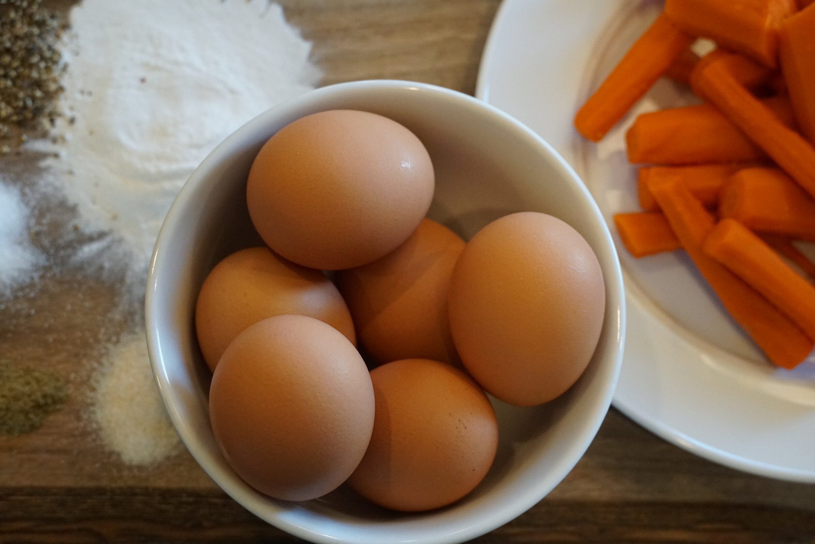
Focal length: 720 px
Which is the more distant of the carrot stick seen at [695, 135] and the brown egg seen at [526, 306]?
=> That would be the carrot stick.
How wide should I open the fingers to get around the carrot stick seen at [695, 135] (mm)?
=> That'd be about 23 millimetres.
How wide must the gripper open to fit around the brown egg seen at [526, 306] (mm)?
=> About 42 millimetres, judging by the image.
